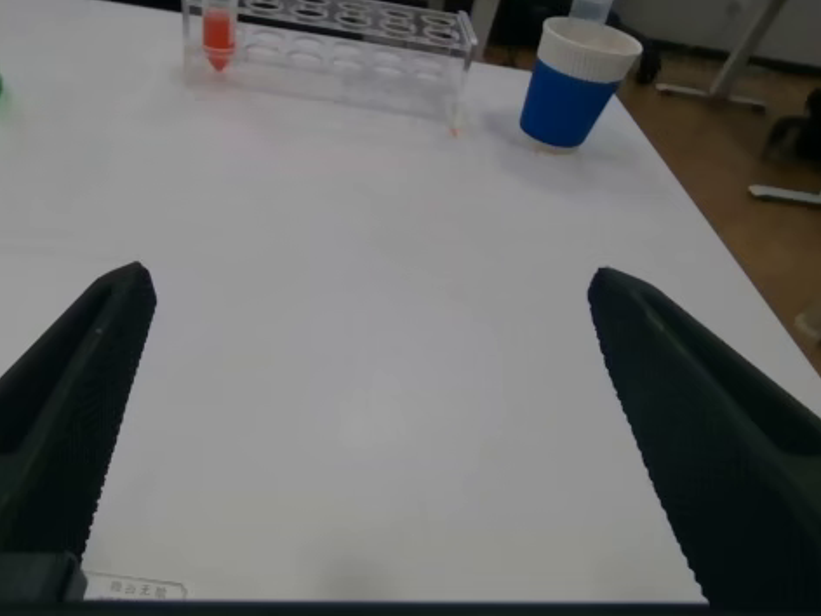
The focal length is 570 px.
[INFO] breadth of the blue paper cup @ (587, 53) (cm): 6.4
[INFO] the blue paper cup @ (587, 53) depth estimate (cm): 43.1
